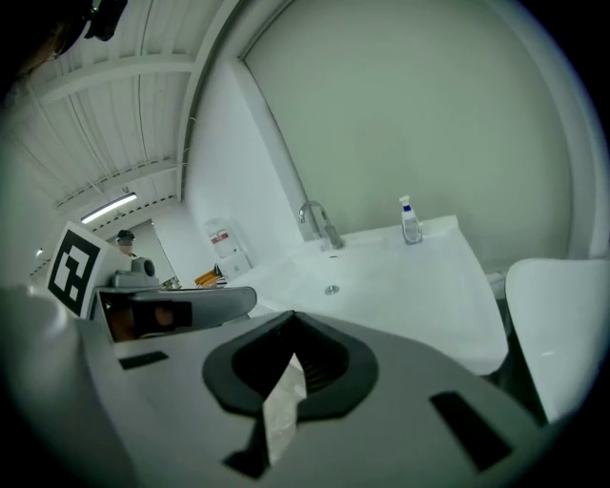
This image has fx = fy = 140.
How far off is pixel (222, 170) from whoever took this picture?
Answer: I'd say 46.7 in.
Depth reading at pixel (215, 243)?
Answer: Looks like 56.9 in.
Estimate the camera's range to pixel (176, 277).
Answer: The depth is 116.9 in.
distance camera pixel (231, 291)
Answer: Estimated at 4.4 in.
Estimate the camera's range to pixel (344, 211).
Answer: Pixel (344, 211) sits about 31.3 in away.
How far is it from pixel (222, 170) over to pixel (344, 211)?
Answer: roughly 46.6 in
